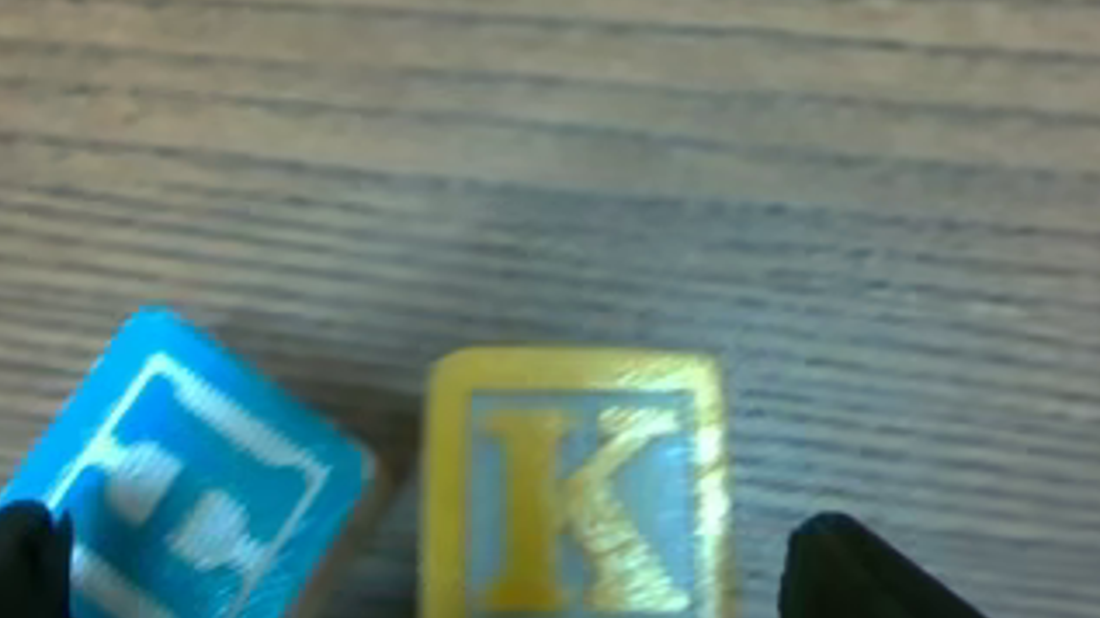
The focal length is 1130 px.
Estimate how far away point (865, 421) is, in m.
0.141
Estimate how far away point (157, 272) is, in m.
0.150
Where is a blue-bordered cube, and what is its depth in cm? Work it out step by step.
Pixel: (213, 487)
Opposite edges: (53, 426), (309, 612)
Size in pixels = √((309 - 53)² + (612 - 426)²) = 316 px
True size ≈ 3.1 cm
Depth = focal length × true size / size in pixels = 1130 × 3.1 / 316 = 11.1 cm
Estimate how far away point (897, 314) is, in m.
0.146
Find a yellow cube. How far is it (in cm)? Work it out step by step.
Pixel: (577, 557)
Opposite edges: (425, 512), (730, 512)
Size in pixels = 730 - 425 = 305 px
True size ≈ 3.0 cm
Depth = focal length × true size / size in pixels = 1130 × 3.0 / 305 = 11.1 cm
